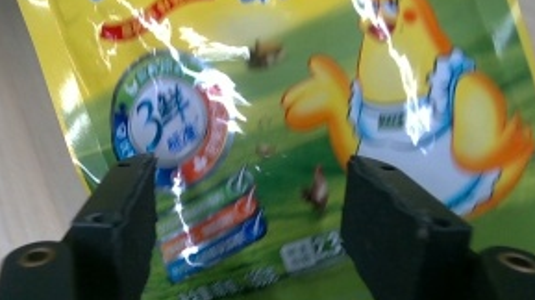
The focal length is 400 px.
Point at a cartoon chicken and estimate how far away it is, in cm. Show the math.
Location: (417, 115)
Edge pixels: (360, 56), (528, 160)
Apparent span = sqrt((528 - 360)^2 + (160 - 56)^2) = 198 px
True span ≈ 6.9 cm
Depth = focal length * true span / apparent span = 400 * 6.9 / 198 = 13.9 cm
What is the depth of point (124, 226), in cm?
7.2
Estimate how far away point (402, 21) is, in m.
0.13
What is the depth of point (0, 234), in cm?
16.9
